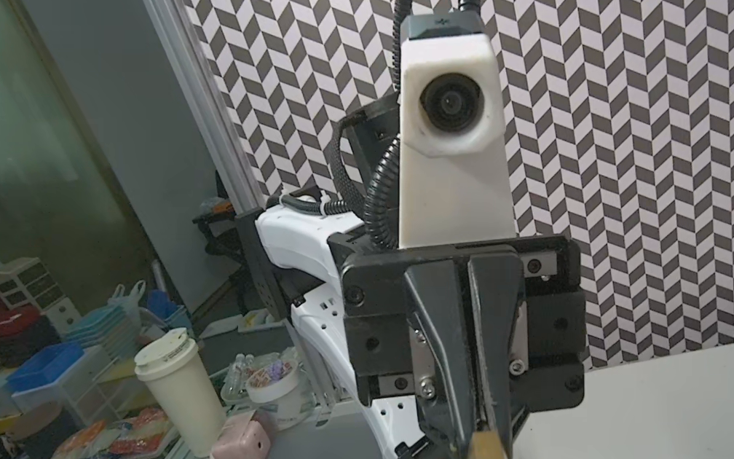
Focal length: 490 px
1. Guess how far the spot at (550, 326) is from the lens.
19.7cm from the camera.
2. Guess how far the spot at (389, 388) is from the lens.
21.3cm from the camera.
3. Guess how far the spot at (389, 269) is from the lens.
18.9cm from the camera.
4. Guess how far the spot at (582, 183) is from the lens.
65.8cm from the camera.
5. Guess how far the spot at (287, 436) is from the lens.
79.2cm from the camera.
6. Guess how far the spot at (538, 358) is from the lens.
19.9cm from the camera.
